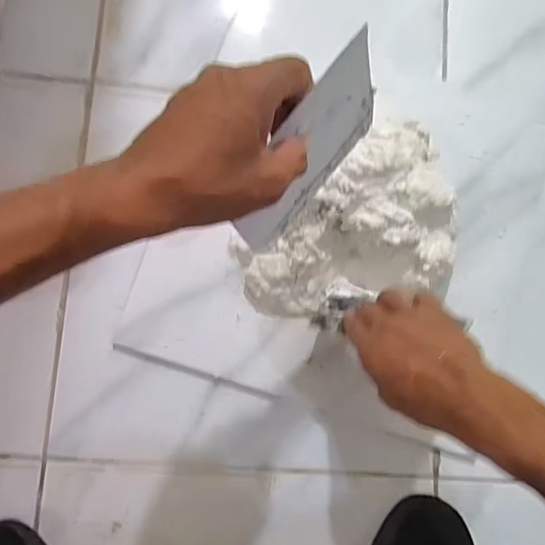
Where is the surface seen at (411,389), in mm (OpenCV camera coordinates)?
(97, 82, 323)

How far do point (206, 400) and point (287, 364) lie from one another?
9.2 cm

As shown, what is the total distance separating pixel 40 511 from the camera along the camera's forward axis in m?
0.45

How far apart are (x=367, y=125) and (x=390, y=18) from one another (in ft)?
0.92

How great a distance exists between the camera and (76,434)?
46.0cm

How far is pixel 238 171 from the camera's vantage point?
0.779 ft

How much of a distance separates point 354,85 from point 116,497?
1.424 ft

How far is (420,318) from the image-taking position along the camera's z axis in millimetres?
362

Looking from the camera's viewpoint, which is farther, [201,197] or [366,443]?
[366,443]

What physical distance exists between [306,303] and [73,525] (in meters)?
0.32

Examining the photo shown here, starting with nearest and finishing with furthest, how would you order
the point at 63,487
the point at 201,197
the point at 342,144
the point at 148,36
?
the point at 201,197, the point at 342,144, the point at 63,487, the point at 148,36

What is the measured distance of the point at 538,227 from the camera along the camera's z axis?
20.91 inches

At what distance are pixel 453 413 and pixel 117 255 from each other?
0.35 m

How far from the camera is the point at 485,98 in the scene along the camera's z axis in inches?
21.52

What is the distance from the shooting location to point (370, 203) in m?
0.45

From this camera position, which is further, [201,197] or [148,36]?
[148,36]

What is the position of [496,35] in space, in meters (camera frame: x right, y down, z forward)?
(0.271, -0.287, 0.562)

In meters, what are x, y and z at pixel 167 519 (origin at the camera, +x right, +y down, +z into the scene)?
(-0.105, 0.246, 0.459)

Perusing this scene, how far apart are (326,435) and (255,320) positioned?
140 mm

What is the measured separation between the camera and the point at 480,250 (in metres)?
0.52

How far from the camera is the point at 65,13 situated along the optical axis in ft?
2.00

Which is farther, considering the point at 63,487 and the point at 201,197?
the point at 63,487

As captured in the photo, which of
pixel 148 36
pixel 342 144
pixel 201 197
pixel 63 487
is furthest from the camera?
pixel 148 36
